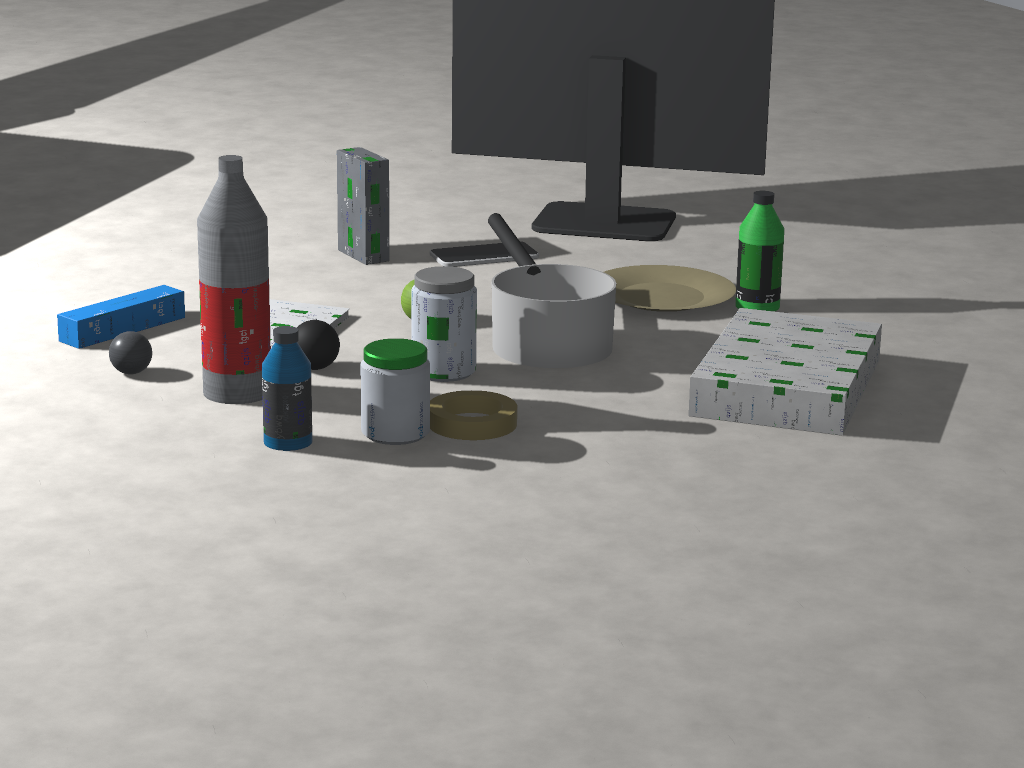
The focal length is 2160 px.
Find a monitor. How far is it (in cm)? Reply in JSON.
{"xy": [613, 95], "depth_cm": 346.5}
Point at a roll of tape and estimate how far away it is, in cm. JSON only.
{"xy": [473, 426], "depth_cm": 264.8}
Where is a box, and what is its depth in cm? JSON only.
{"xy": [363, 205], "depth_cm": 330.5}
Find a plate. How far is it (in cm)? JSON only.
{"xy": [669, 287], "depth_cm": 323.7}
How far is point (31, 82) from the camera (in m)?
4.511
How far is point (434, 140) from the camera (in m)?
4.092
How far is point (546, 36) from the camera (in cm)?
348.4
